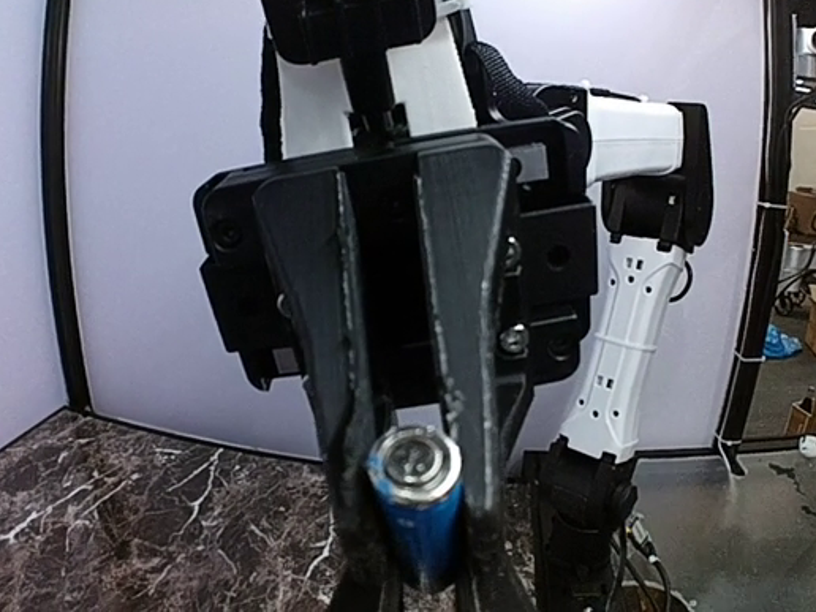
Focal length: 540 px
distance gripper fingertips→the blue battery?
Around 38 millimetres.
